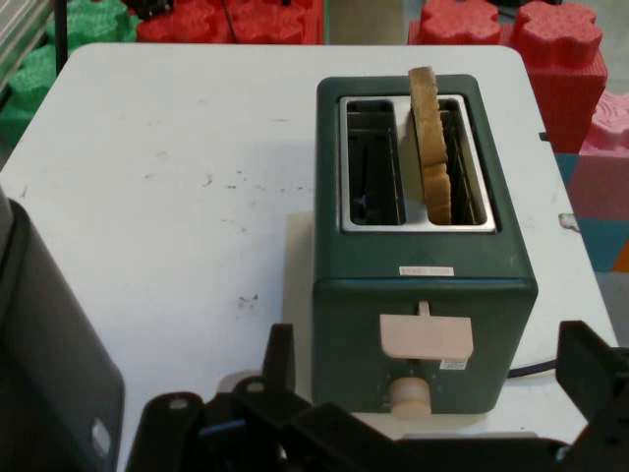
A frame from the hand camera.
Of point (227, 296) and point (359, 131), point (227, 296) is lower.
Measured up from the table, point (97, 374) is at 2.3 inches.
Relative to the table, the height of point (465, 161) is 6.0 inches.
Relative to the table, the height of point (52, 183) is 0.0 inches.
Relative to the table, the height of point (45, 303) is 5.8 inches.
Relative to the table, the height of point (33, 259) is 6.9 inches.
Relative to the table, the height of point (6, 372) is 6.6 inches.
